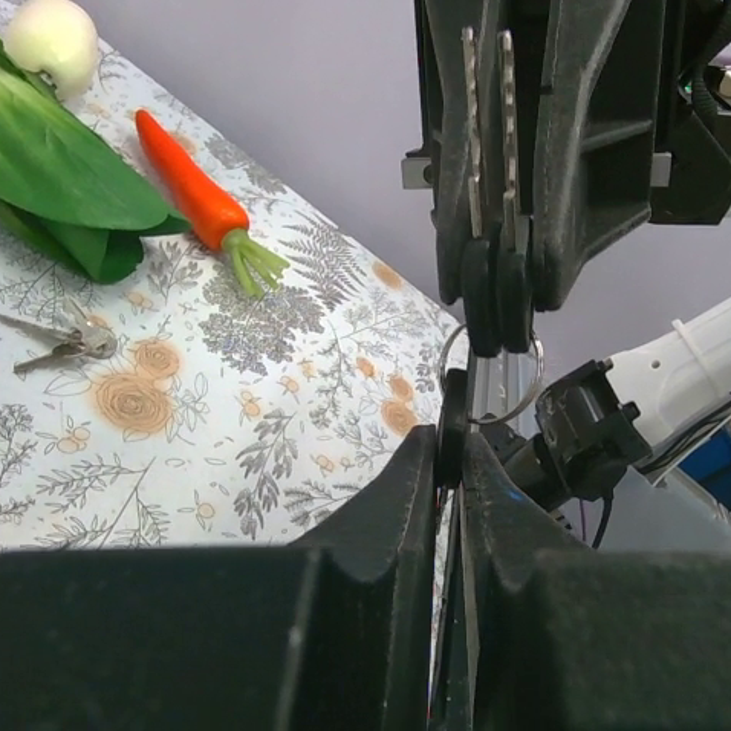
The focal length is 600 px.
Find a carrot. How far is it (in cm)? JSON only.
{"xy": [219, 219], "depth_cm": 46.1}
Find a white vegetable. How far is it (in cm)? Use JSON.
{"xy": [49, 38], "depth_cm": 43.5}
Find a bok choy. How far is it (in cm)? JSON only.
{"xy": [54, 184], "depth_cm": 33.9}
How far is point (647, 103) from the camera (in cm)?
15.1
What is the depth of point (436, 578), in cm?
42.0
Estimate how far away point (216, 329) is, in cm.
43.2
